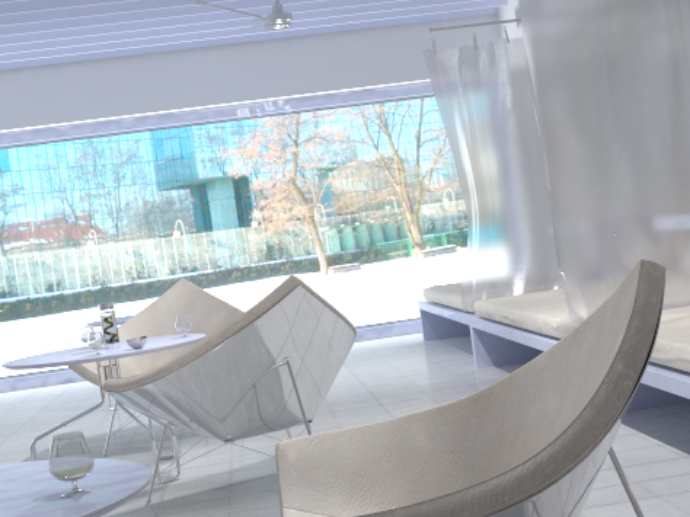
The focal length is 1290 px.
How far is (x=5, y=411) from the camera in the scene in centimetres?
871

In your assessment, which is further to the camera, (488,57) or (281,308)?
(488,57)

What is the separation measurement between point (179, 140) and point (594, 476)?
33.4 feet

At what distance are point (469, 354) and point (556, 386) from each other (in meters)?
5.88

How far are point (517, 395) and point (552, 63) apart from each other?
296 cm

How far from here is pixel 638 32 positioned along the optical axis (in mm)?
5315

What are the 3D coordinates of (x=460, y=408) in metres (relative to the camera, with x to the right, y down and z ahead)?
(0.24, 0.31, 2.61)

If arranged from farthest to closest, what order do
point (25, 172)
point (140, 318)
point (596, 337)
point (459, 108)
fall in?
1. point (25, 172)
2. point (459, 108)
3. point (140, 318)
4. point (596, 337)

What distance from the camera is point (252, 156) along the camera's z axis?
1194cm

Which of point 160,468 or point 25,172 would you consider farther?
point 25,172

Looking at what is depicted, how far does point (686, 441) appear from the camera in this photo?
442cm

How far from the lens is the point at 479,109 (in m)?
7.48

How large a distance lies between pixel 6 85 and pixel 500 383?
8127 millimetres

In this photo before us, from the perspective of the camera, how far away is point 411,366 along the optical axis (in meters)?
8.05

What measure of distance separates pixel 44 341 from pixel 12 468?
9.71 meters

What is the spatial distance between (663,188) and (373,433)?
3.01 metres

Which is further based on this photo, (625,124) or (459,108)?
(459,108)

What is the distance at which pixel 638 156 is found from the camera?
208 inches

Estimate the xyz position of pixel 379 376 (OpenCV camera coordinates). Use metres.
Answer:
(0.21, 0.71, 7.73)

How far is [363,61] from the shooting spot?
1023 centimetres

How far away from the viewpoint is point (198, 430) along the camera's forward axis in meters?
4.51

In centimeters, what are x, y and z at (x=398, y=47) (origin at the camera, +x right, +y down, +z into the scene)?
(42, -167, 1025)

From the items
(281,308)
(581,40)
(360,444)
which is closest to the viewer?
(360,444)
